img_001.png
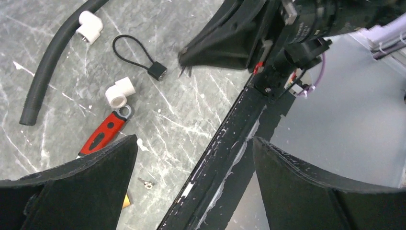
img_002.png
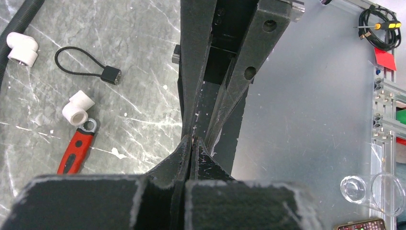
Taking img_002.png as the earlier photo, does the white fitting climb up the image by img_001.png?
Yes
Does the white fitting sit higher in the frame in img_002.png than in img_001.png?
No
